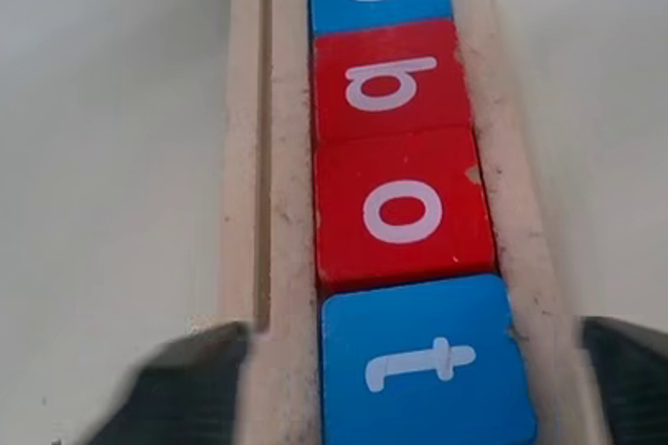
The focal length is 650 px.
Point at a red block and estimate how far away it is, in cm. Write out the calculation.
Position in the image: (401, 206)
Opposite edges: (316, 221), (483, 197)
Apparent size = √((483 − 316)² + (221 − 197)²) = 169 px
True size ≈ 3.0 cm
Distance from the camera = focal length × true size ÷ apparent size = 650 × 3.0 ÷ 169 = 11.5 cm
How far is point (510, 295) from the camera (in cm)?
11.1
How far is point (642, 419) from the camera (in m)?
0.082
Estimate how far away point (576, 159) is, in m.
0.136
